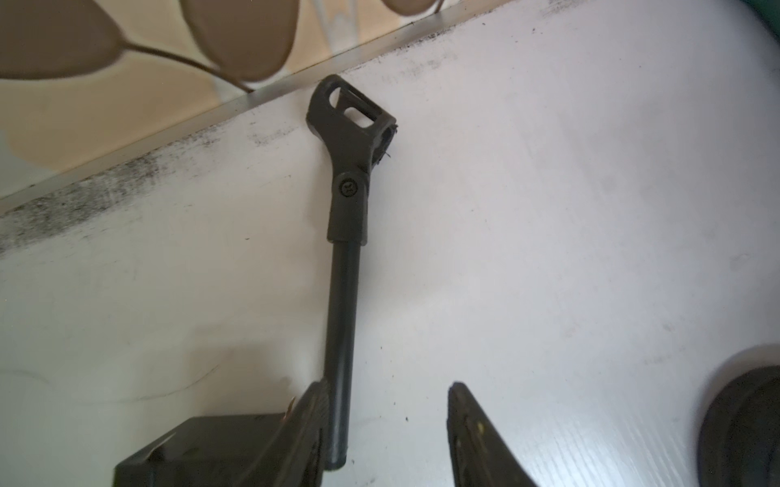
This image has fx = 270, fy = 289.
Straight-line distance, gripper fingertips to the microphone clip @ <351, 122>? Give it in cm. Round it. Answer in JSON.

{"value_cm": 13}

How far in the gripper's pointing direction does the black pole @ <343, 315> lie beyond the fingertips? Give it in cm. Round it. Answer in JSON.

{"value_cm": 5}

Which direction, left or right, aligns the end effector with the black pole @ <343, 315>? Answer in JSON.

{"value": "left"}

